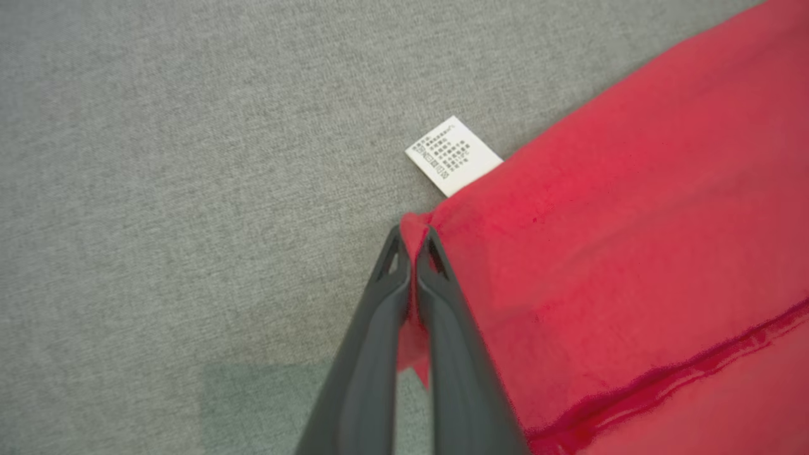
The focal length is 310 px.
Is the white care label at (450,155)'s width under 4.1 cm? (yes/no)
yes

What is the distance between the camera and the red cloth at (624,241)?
~13.3 cm

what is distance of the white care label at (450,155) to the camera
~12.9 cm

